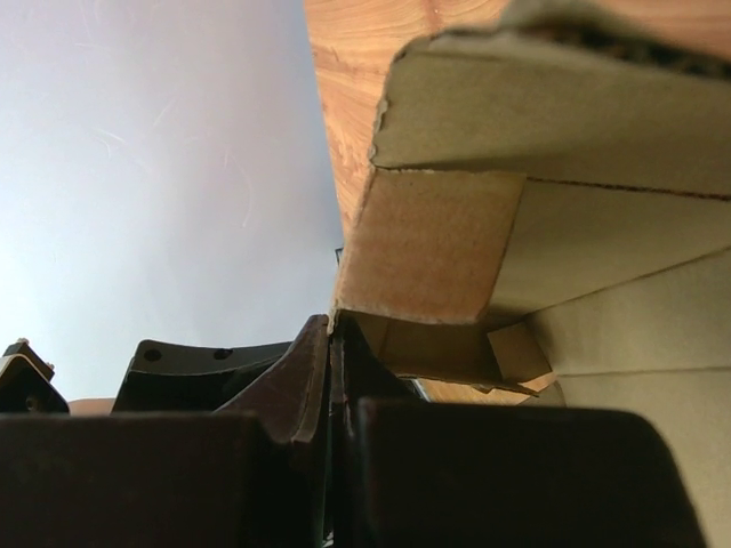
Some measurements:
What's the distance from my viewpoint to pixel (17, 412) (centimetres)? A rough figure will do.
18 centimetres
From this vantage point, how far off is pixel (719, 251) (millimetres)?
112 millimetres
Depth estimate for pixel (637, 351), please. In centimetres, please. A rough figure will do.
14 centimetres
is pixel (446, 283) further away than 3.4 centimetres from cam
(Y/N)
Y
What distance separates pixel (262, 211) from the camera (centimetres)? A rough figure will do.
63 centimetres
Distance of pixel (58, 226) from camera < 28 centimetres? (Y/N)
N
